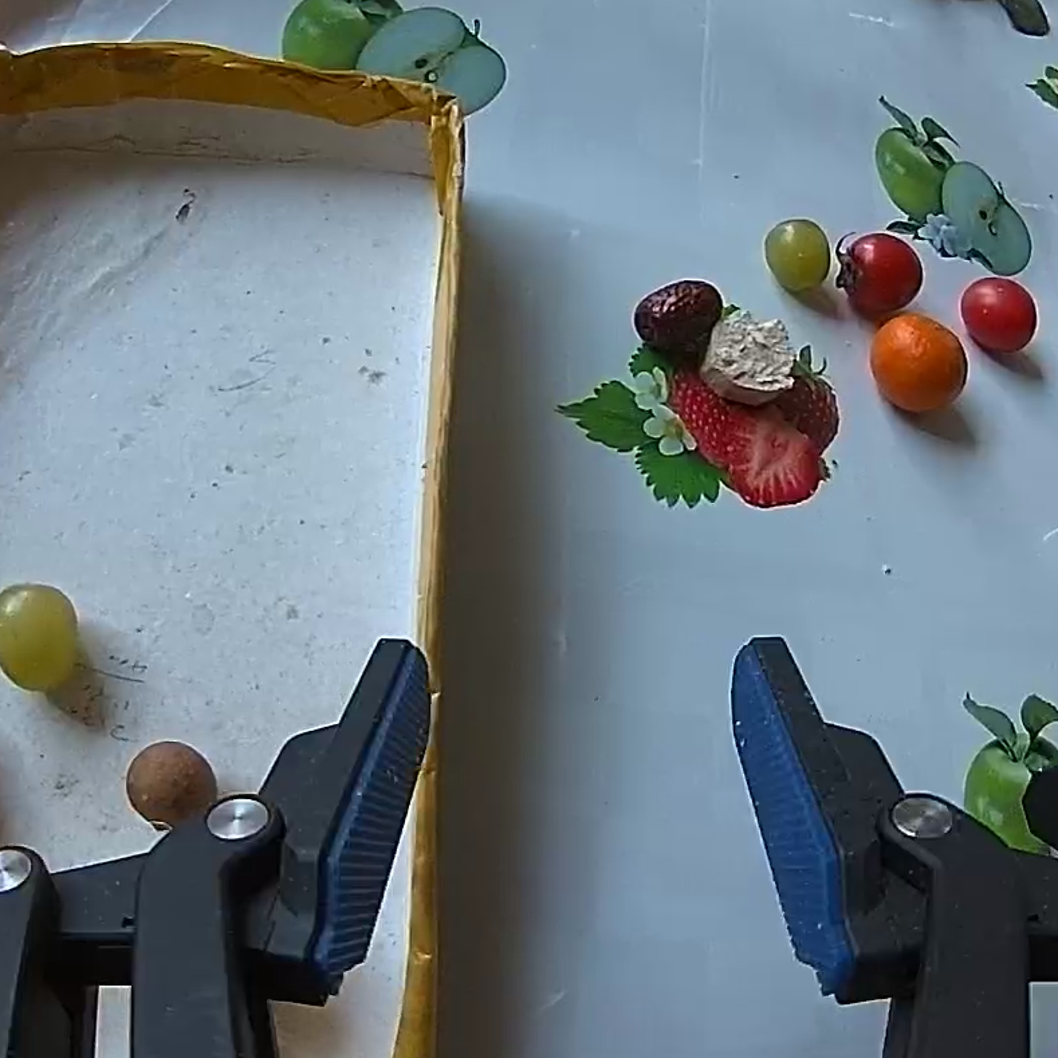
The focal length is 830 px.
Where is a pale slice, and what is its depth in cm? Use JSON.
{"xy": [751, 356], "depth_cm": 25.7}
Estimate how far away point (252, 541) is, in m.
0.204
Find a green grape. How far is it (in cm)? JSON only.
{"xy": [34, 634], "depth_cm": 15.9}
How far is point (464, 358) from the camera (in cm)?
24.8
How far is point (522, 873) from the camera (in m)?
0.182
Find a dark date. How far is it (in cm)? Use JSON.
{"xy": [681, 315], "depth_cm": 25.4}
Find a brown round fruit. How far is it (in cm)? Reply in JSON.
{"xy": [172, 785], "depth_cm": 15.2}
